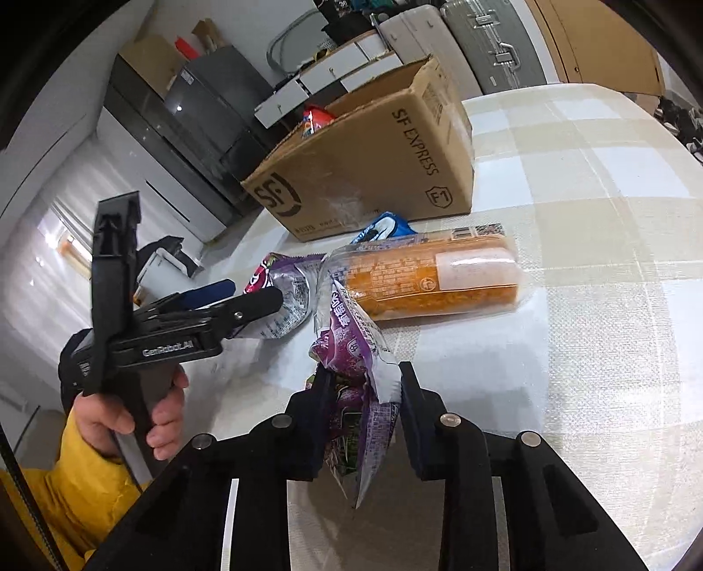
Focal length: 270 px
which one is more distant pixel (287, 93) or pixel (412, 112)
My answer is pixel (287, 93).

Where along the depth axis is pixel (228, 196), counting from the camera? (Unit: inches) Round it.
The camera is 96 inches from pixel (228, 196).

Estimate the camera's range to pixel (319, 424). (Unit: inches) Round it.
It's about 3 inches away.

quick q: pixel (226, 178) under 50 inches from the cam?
nope

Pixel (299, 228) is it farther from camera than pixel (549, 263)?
yep

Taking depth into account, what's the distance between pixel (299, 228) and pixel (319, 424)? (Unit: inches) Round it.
It comes to 10 inches.

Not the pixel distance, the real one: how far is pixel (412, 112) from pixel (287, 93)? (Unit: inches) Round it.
Just about 69 inches.

